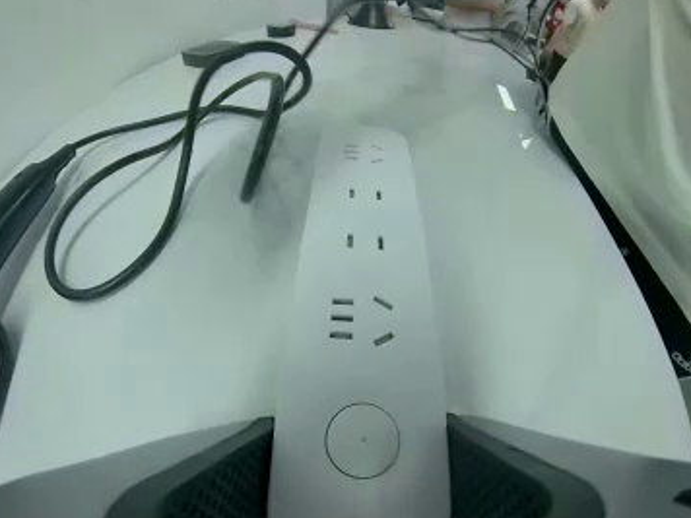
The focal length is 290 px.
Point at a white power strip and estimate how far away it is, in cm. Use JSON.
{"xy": [360, 449], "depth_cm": 9.1}
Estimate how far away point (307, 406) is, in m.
0.097
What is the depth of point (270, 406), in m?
0.106
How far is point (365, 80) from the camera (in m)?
0.278
